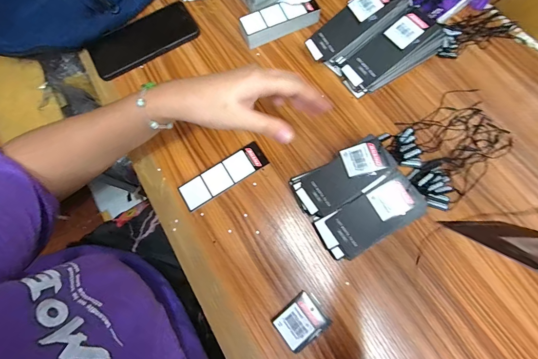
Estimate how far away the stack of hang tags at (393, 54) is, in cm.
39.0
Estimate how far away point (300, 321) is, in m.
0.315
